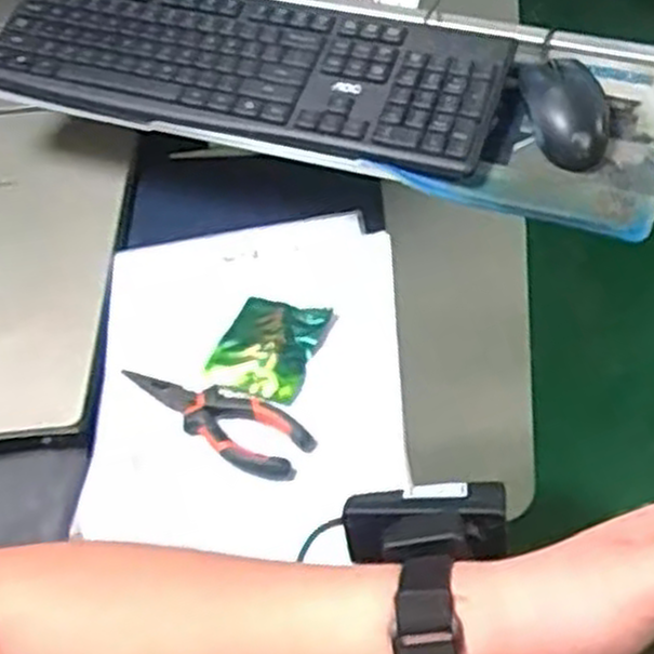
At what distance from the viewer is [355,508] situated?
15.20 inches

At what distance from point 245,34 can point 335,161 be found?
15.4 cm

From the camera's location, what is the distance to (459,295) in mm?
1041

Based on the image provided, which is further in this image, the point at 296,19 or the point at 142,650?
the point at 296,19

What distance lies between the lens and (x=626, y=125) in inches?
25.51

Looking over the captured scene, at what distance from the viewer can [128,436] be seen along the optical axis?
65.3 cm

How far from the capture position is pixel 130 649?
347 millimetres

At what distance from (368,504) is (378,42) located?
17.09 inches

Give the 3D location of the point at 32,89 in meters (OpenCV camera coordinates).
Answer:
(-0.250, -0.204, 0.750)

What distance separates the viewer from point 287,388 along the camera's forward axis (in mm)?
657

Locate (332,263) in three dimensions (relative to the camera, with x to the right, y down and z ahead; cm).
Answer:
(0.5, -5.5, 73.8)

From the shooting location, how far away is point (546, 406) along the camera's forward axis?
5.216 ft

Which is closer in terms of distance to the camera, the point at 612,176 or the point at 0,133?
the point at 612,176

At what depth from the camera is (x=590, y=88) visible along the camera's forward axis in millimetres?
652

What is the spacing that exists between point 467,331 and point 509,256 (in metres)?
0.118

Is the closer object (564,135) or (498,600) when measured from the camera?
(498,600)

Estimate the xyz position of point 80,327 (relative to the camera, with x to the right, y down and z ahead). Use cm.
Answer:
(-19.7, -0.2, 72.2)

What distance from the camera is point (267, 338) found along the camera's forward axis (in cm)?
67.3

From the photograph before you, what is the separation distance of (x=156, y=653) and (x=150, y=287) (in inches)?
17.04

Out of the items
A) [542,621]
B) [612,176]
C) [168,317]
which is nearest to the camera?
[542,621]

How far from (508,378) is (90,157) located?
1.887 feet

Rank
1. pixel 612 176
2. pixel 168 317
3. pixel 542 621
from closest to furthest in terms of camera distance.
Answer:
pixel 542 621, pixel 612 176, pixel 168 317

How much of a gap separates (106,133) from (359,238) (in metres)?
0.284
